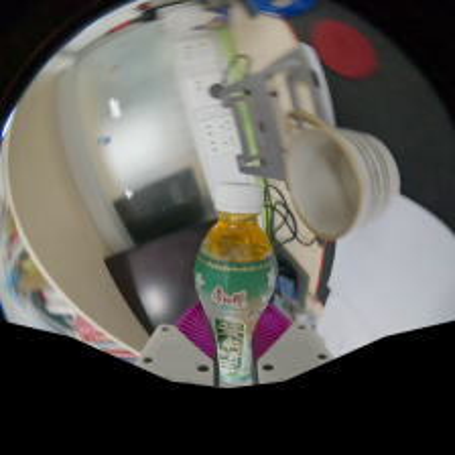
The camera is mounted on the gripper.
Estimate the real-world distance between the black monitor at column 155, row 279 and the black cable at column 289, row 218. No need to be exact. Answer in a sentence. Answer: The black monitor at column 155, row 279 and the black cable at column 289, row 218 sit about 350 mm from each other.
